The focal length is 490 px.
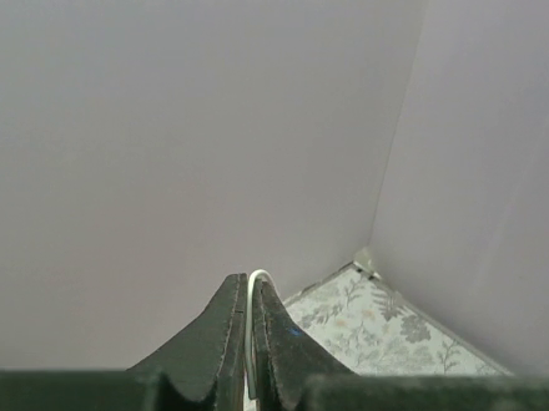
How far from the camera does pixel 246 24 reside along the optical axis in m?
0.54

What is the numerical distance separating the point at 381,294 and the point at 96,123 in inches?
24.97

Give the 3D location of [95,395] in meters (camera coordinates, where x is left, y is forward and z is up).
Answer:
(0.012, 0.032, -0.013)

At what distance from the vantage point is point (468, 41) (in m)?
0.71

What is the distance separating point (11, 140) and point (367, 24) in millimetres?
475

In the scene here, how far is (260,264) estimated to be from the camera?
2.554 ft

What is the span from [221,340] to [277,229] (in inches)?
26.62

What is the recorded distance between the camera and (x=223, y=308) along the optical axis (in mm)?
111

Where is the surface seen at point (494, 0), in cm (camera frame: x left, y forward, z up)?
(-28.8, 66.3, 26.8)

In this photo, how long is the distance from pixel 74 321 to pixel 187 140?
0.839 ft

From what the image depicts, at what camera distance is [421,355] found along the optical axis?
2.636 feet

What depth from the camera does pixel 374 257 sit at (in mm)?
1016

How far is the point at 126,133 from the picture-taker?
0.50 m

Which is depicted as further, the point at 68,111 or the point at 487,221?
the point at 487,221

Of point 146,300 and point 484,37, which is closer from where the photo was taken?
point 146,300

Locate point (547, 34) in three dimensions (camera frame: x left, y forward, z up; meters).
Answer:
(-0.336, 0.624, 0.211)

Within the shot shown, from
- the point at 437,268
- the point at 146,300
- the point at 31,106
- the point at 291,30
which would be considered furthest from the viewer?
the point at 437,268

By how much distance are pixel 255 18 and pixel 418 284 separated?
60.6 cm

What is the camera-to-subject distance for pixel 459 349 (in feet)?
2.69

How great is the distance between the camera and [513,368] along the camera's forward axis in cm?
81.0

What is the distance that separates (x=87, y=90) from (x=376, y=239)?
689 millimetres

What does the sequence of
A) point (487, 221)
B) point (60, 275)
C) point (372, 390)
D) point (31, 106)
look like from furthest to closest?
point (487, 221)
point (60, 275)
point (31, 106)
point (372, 390)

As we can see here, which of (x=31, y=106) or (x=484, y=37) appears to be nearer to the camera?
(x=31, y=106)
